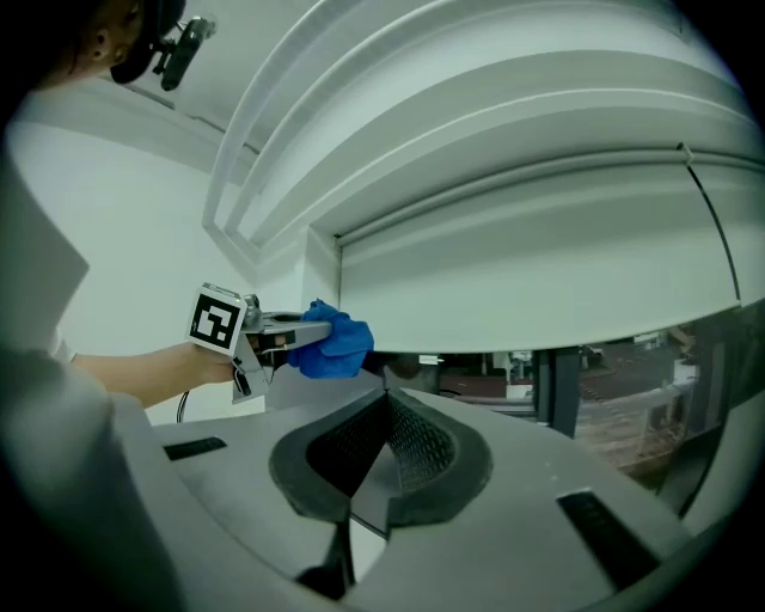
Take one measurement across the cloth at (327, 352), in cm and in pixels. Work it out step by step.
Real size ≈ 11.7 cm
Edges: (314, 378), (347, 313)
Apparent size = √((347 - 314)² + (378 - 313)²) = 73 px
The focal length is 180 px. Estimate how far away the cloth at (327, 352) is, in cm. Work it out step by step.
Distance from the camera = focal length × real size / apparent size = 180 × 11.7 / 73 = 28.8 cm
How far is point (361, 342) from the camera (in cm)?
28.9
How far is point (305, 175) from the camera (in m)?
0.778
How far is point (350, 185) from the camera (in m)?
0.711
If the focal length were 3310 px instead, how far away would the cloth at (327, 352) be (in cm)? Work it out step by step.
Distance from the camera = focal length × real size / apparent size = 3310 × 11.7 / 73 = 530.5 cm
